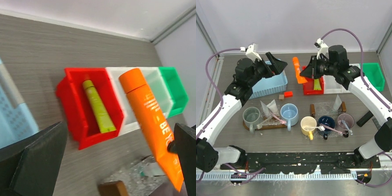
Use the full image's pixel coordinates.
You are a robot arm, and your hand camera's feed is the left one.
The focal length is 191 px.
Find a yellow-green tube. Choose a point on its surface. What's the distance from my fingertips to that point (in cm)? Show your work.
Where the fingertips would meet: at (119, 126), depth ≈ 14.9 cm
Yellow-green tube: at (98, 106), depth ≈ 48.7 cm
Forward = object depth − fingertip depth = 48.7 − 14.9 = 33.8 cm
Right of the fingertips ≈ -5.9 cm
Down from the fingertips ≈ -0.8 cm
Straight-line distance = √(forward² + right² + down²) = √(33.8² + (-5.9)² + (-0.8)²) = 34.3 cm
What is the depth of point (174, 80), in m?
0.755
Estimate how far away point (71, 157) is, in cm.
43.5
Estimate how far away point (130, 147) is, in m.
0.560
